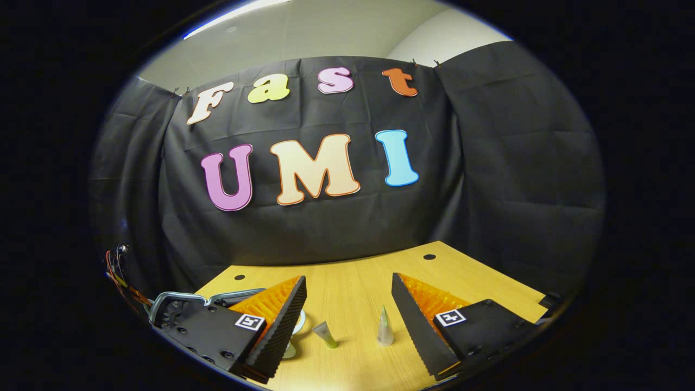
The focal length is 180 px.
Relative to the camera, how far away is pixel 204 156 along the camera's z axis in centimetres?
63.3

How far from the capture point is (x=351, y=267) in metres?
0.70

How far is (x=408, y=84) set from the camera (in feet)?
2.56

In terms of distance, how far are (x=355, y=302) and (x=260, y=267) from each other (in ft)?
1.78

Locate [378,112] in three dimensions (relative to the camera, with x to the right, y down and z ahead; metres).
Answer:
(0.160, -0.513, 0.757)

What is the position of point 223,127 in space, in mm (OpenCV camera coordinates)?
(-635, -433, 638)

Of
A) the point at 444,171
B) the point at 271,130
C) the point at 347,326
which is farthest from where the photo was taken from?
the point at 444,171

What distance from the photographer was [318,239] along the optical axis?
746mm

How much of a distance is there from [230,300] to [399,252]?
766 millimetres

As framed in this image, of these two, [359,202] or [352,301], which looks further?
[359,202]

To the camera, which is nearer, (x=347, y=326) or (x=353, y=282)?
(x=347, y=326)

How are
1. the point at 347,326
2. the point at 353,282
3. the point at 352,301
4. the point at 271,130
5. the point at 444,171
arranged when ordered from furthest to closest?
the point at 444,171
the point at 271,130
the point at 353,282
the point at 352,301
the point at 347,326

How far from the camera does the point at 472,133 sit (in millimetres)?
716

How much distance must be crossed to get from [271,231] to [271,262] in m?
0.19

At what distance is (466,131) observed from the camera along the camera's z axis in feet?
2.48

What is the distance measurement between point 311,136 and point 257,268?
2.535ft

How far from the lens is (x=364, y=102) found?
2.450 ft

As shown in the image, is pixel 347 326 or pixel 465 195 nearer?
pixel 347 326

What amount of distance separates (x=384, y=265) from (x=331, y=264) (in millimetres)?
242

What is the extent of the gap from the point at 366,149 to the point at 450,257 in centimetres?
67.2

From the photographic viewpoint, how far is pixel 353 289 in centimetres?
54.0

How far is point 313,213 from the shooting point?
73.1 centimetres

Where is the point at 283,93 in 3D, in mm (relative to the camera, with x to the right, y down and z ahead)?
(-331, -635, 685)
